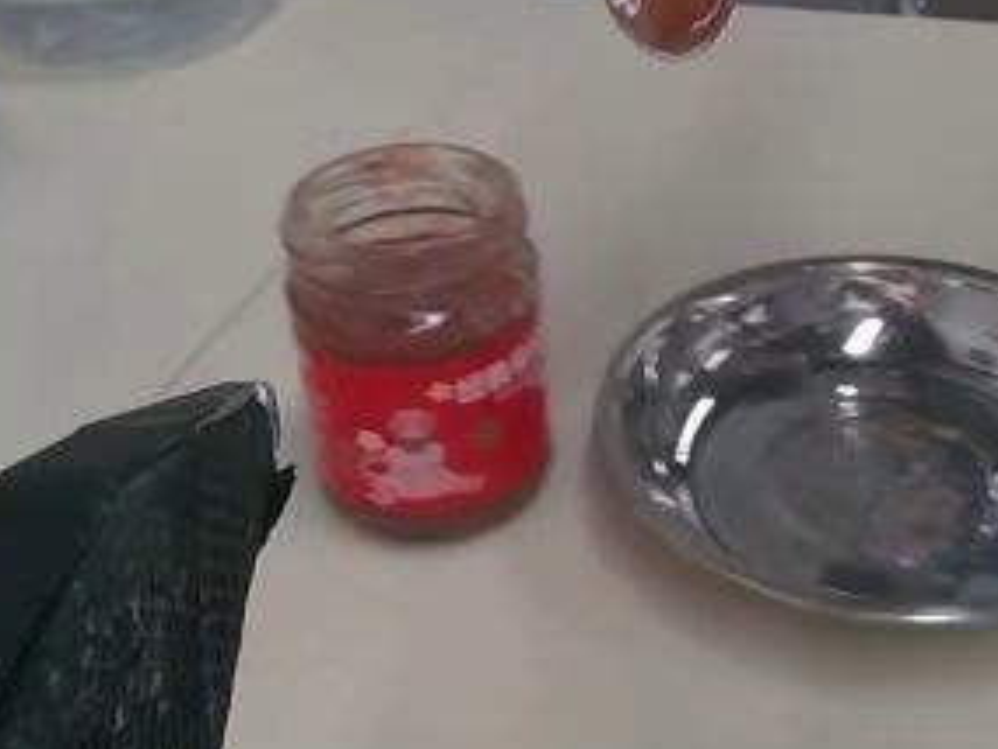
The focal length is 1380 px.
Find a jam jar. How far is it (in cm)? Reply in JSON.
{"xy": [411, 257], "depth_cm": 28.6}
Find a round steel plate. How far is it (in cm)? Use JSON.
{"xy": [901, 442], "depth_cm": 34.2}
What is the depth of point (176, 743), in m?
0.08
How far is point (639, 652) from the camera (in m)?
0.30
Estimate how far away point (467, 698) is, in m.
0.29
